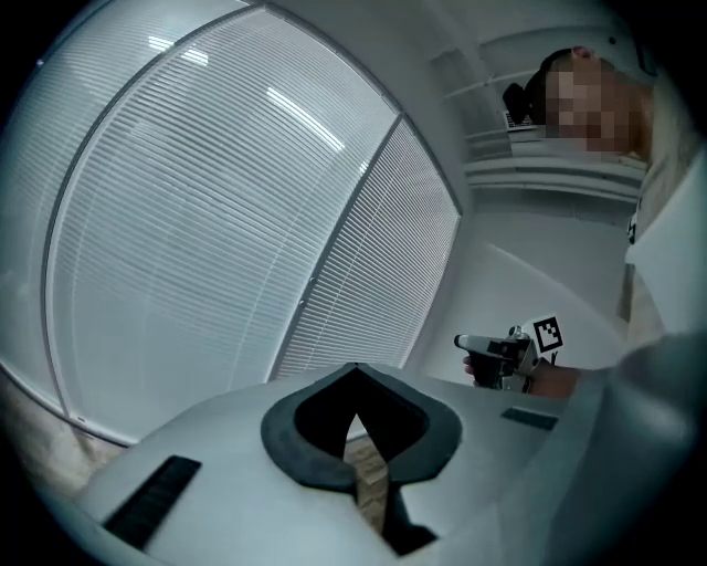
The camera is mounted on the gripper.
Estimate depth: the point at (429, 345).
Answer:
Close to 163 cm.
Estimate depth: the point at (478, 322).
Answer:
Close to 139 cm.
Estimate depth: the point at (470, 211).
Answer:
Close to 166 cm.
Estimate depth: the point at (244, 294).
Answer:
Close to 57 cm.
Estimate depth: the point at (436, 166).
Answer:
Close to 113 cm.
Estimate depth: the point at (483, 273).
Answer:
Close to 150 cm.
